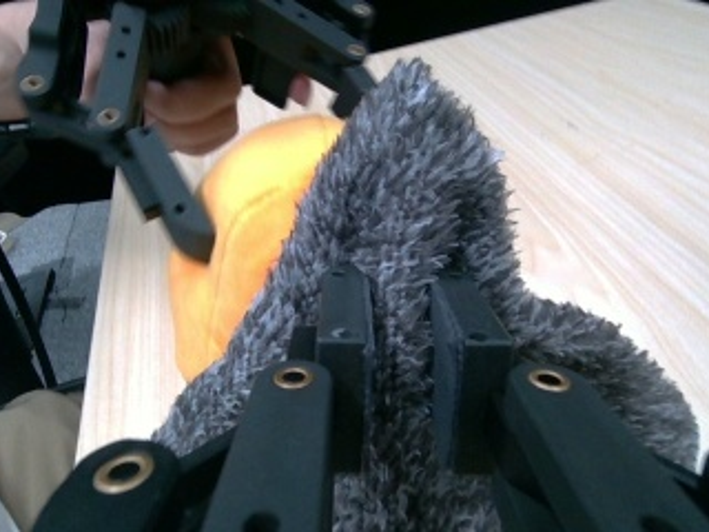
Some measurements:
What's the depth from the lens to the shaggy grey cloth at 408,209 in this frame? 0.097 m
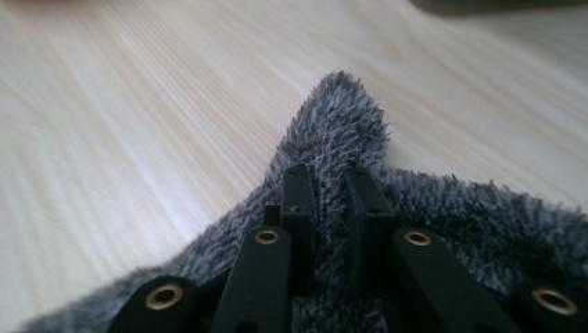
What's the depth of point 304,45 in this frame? 0.161 m
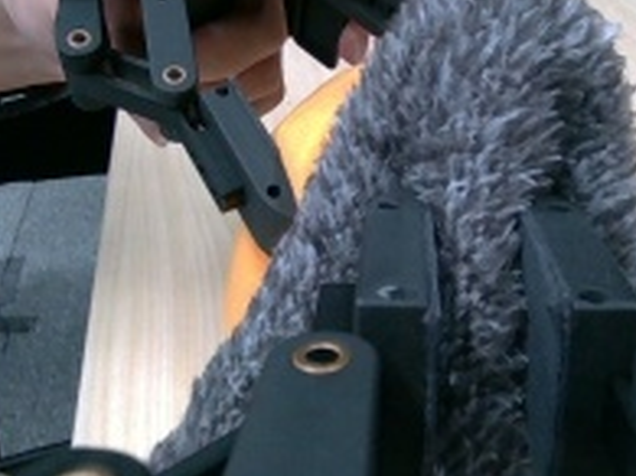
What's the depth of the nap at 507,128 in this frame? 0.092 m
